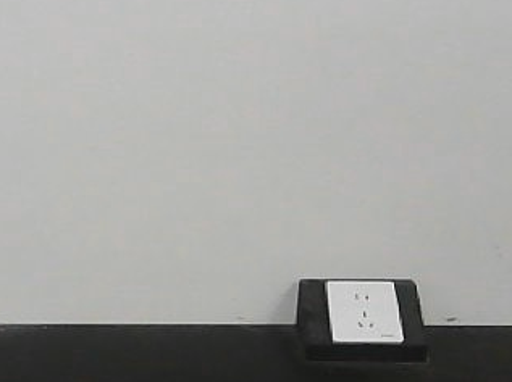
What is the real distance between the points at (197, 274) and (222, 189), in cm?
12.0
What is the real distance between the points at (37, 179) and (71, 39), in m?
0.17
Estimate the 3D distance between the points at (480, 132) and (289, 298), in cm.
30.7
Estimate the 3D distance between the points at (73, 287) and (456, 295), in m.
0.50
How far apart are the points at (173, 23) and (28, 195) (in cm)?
27.2
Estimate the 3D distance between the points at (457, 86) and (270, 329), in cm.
37.3
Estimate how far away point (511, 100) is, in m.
0.93
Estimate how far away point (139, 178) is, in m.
0.97
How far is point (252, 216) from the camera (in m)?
0.99
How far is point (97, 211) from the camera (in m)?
0.99
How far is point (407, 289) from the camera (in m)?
1.01
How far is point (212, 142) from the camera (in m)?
0.95
